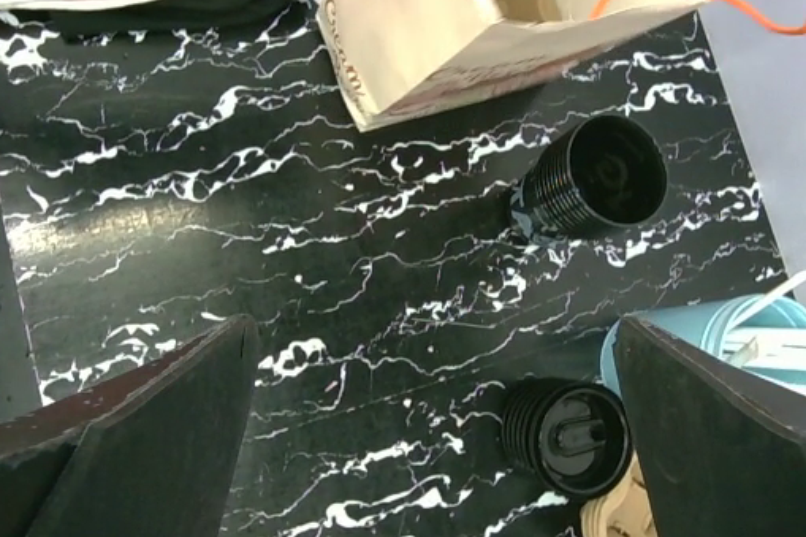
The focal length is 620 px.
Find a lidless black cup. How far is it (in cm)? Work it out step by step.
Position in the image: (596, 182)
Endpoints: (509, 205), (660, 157)
Apparent size = √((660 − 509)² + (205 − 157)²) = 158 px
Actual size ≈ 13.1 cm
Distance from the camera = focal length × actual size / apparent size = 620 × 13.1 / 158 = 51.4 cm
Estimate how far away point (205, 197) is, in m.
0.498
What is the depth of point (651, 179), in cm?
48.2
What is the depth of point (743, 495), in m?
0.087
